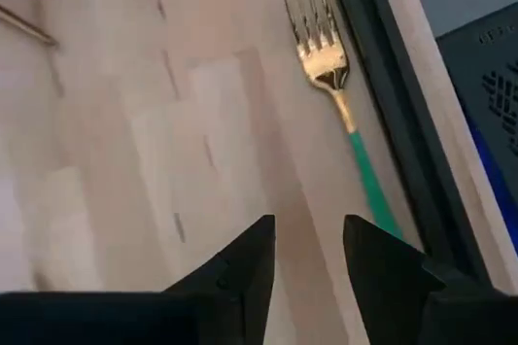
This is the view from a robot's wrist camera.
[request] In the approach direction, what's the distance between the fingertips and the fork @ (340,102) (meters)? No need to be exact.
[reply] 0.08 m
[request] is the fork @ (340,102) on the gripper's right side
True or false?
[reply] true
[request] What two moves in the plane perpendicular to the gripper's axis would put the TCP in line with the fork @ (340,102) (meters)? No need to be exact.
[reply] right 0.02 m; up 0.03 m
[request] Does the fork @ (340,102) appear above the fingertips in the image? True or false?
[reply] true
